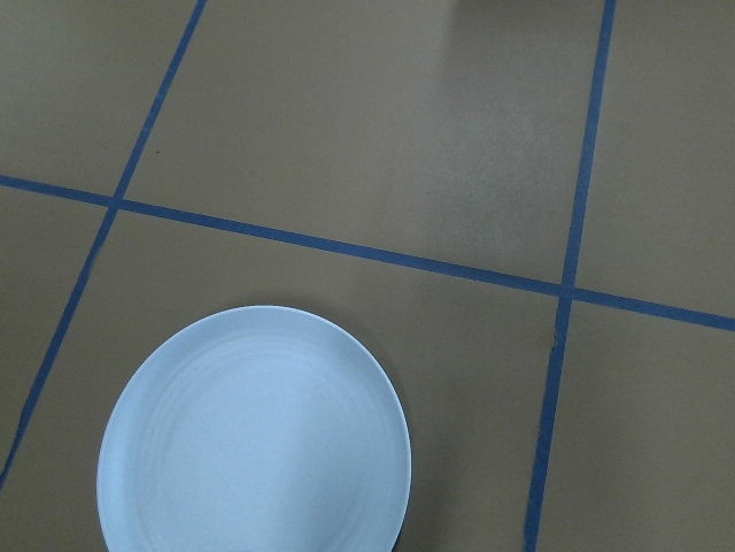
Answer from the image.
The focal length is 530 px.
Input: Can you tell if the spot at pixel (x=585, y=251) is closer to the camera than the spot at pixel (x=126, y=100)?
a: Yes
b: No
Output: a
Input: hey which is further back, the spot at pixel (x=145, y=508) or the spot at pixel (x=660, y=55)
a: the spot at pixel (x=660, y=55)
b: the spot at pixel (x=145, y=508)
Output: a
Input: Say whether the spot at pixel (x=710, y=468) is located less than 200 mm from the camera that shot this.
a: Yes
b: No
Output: b
